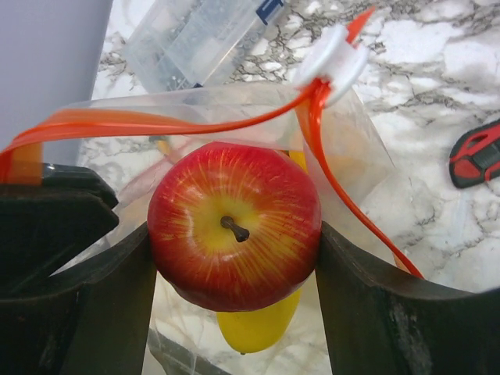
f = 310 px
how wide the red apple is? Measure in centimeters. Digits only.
6.9
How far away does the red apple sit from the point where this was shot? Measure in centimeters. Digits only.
11.6
